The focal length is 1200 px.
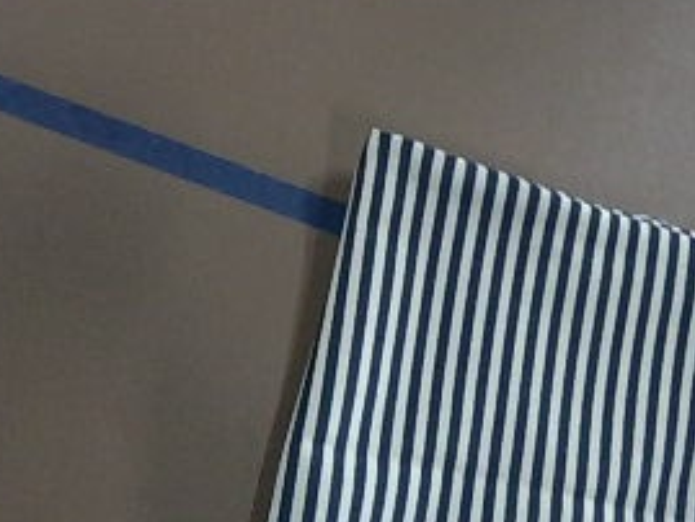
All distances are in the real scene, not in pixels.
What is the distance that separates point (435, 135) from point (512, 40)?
44 mm

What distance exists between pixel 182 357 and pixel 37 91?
3.42 inches

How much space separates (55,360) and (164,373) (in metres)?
0.028

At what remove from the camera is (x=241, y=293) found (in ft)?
1.129

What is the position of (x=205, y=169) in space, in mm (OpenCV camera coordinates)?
(-40, -27, 353)

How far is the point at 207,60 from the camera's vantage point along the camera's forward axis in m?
0.363

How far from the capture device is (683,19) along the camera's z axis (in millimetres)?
396

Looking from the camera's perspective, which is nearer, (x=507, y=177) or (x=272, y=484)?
(x=272, y=484)

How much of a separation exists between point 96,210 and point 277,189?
0.050 m

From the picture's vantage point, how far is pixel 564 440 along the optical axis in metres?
0.345

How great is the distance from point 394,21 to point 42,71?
0.105 metres

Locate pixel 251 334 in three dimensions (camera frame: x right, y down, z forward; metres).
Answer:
(-0.026, 0.020, 0.341)

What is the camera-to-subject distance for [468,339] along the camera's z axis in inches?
13.70

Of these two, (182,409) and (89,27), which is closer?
(182,409)

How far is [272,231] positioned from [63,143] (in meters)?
0.063

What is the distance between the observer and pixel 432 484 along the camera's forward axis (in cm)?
33.6

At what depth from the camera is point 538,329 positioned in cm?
35.3

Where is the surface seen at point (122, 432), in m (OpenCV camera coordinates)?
(-0.058, 0.045, 0.328)

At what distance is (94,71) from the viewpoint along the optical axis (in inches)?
14.01

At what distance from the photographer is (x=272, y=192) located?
0.354 meters
